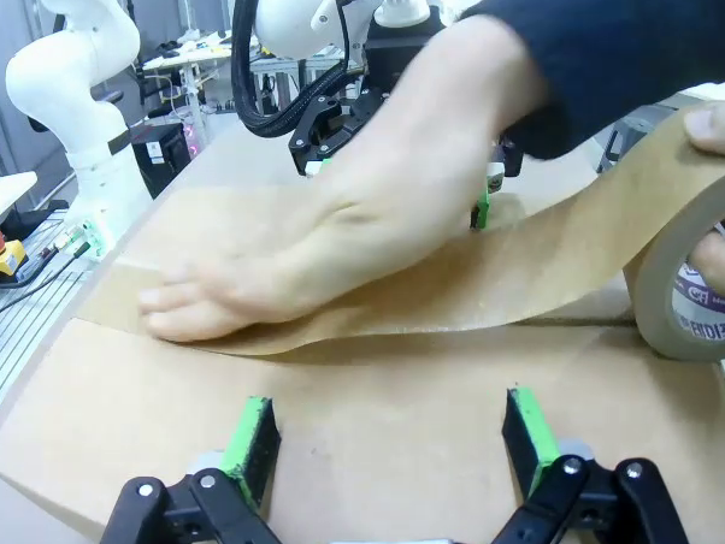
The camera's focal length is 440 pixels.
- Is the point at (609, 147) more than 4000 millimetres from where the picture was taken? True or false?
- false
- is the point at (65, 68) further away than 200 millimetres from cam
True or false?
- true
- What distance separates the point at (82, 55) from the camera? A rough figure will do.
- 460 millimetres
- From the camera, how far is the point at (54, 60)? A rough figure will do.
- 421 millimetres
- Which has the larger distance to the camera, the point at (116, 183) or the point at (188, 148)?
- the point at (188, 148)
- Give me the depth of the point at (287, 65). A rough figure will do.
- 1774 millimetres
- From the point at (82, 55), how far is the point at (609, 147)? A rough figure will do.
- 2578 millimetres
- What's the straight distance from the point at (54, 60) over to the point at (188, 148)? A rough figure will do.
- 1776 millimetres
